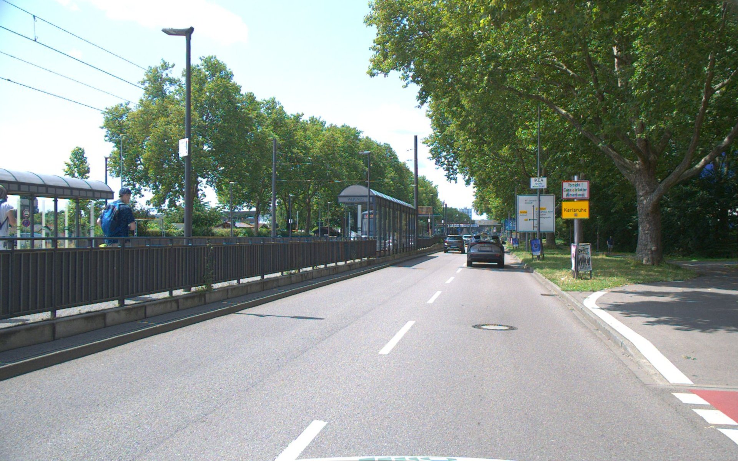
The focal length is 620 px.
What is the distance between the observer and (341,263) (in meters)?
23.3

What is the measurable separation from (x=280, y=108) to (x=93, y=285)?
73.4m

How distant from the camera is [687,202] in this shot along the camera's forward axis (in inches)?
2116

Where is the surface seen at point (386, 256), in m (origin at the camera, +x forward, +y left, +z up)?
(31.69, -0.56, -1.45)

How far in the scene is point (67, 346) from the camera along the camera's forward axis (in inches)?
284

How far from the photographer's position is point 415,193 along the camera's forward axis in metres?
49.0

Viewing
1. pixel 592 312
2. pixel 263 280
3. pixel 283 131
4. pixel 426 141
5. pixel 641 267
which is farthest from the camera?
pixel 283 131

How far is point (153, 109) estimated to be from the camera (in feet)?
192

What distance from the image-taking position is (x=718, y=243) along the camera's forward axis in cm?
4997

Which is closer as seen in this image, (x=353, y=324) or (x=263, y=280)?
(x=353, y=324)

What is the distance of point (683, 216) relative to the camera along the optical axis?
170 ft

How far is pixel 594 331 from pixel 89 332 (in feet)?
25.6

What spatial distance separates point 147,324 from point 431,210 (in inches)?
2071

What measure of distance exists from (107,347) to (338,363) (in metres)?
2.87

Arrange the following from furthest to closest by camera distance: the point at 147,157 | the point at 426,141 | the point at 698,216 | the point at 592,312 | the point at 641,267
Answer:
the point at 426,141
the point at 147,157
the point at 698,216
the point at 641,267
the point at 592,312

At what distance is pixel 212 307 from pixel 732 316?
9440 mm

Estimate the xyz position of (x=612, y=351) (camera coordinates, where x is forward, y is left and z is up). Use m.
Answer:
(8.70, -3.32, -1.66)

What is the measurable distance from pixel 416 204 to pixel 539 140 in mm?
15375

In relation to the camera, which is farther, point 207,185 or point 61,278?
point 207,185

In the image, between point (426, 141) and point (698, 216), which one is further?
point (426, 141)

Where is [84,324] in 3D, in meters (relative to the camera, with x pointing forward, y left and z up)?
(7.93, 3.71, -1.20)

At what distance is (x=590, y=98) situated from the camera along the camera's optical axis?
96.3 ft

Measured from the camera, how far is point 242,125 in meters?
63.6
